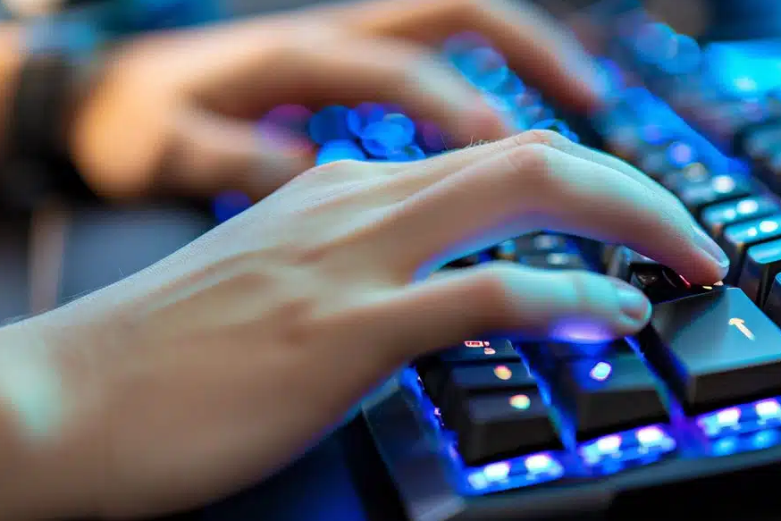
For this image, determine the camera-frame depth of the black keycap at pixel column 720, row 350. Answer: 0.275 metres
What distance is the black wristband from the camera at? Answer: 0.415 metres
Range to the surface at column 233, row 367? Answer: 0.280 metres
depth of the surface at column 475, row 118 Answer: 0.382 metres
